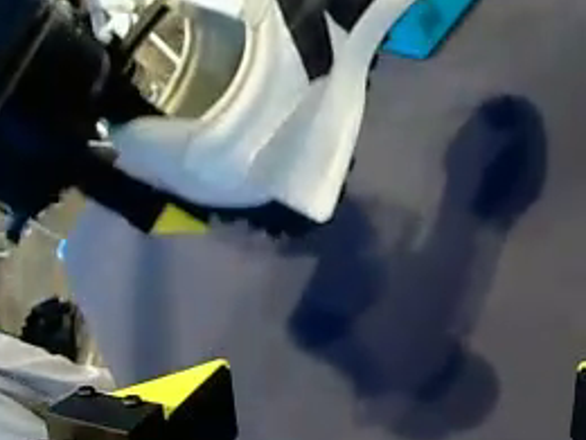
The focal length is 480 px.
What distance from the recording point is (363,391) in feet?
1.439

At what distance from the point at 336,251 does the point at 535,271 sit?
8.80 inches

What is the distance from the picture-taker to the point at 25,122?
138mm

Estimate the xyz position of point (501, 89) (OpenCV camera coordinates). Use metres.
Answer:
(0.237, -0.153, 0.496)

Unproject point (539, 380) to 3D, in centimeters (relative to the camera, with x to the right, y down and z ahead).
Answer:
(20.0, 13.9, 34.2)

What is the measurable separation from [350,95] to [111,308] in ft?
2.133

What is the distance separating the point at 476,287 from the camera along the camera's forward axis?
41.6cm

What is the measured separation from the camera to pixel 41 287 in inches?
120.23

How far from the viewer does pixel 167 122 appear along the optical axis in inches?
8.73

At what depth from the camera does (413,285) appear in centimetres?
45.7

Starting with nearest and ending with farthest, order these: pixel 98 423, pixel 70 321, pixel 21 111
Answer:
pixel 98 423 < pixel 21 111 < pixel 70 321

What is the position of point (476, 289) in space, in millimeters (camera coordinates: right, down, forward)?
(168, 67, 414)

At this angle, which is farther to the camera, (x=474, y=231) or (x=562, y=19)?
(x=562, y=19)

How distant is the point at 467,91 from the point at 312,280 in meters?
0.290

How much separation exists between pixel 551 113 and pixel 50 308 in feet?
8.771

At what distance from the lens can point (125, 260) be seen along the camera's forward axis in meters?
0.803

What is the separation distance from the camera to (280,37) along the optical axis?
228 mm

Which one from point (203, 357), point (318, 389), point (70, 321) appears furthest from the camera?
point (70, 321)

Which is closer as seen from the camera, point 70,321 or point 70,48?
point 70,48

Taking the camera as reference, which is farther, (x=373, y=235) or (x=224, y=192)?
(x=373, y=235)

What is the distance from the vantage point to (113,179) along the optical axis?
0.227 meters

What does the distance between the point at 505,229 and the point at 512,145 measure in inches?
3.88

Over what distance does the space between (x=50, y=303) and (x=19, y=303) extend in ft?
3.683
